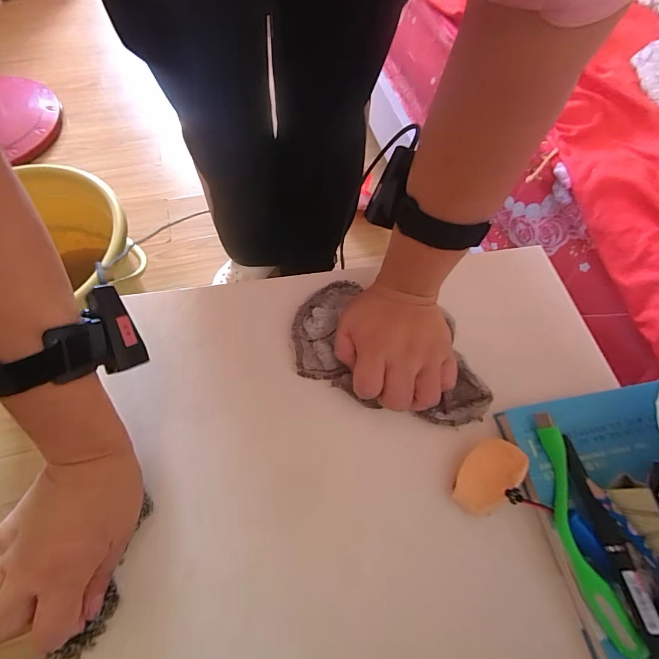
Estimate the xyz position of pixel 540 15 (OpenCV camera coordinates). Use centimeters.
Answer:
(9.6, -14.5, 16.6)

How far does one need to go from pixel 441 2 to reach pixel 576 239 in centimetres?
51.6

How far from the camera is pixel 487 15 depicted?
191 mm

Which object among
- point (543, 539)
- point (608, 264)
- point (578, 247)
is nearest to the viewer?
point (543, 539)

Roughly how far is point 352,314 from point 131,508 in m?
0.225

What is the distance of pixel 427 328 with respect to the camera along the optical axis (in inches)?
12.74

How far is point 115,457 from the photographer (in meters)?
0.269

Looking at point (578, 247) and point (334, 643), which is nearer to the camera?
point (334, 643)

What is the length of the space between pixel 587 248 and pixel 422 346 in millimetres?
353

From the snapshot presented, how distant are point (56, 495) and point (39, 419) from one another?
5.2cm

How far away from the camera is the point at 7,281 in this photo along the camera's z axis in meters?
0.196

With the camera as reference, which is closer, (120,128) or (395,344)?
(395,344)

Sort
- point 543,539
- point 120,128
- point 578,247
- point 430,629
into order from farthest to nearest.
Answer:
point 120,128 > point 578,247 > point 430,629 > point 543,539

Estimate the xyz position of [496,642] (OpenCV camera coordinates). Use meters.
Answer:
(0.134, 0.253, 0.348)

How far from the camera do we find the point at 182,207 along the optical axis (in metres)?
0.948

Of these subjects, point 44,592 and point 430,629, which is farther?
point 430,629

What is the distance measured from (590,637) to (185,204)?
3.355ft

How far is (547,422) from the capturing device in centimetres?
32.2

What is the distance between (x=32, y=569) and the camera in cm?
23.4

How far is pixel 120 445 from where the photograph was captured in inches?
10.75

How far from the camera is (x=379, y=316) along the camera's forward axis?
0.324 meters

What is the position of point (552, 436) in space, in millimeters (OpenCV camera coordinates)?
(174, 81, 322)

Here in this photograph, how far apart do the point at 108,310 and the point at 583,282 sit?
1.875ft
